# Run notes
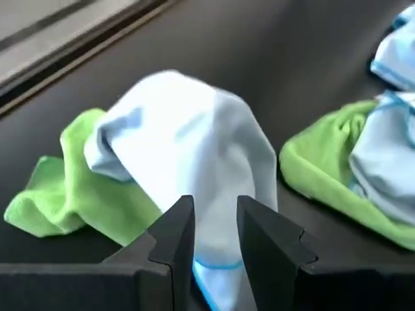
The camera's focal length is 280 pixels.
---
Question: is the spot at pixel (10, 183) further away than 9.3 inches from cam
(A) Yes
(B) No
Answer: (A) Yes

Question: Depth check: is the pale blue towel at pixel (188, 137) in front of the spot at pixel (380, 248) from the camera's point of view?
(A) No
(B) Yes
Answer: (B) Yes

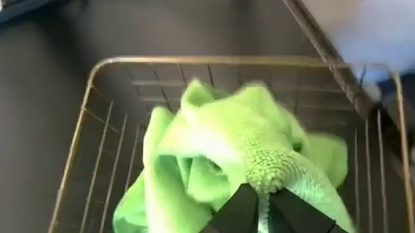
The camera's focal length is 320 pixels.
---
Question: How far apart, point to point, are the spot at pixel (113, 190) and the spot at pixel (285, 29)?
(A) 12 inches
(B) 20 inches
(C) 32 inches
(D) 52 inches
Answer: (A) 12 inches

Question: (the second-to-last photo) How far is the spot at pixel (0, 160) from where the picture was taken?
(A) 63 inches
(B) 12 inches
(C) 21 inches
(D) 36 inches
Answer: (B) 12 inches

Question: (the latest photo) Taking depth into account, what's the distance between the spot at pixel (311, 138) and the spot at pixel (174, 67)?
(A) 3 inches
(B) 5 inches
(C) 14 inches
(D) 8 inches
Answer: (D) 8 inches

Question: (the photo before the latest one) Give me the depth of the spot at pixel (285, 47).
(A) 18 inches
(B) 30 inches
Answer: (A) 18 inches

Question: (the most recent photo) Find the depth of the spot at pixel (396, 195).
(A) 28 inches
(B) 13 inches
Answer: (B) 13 inches

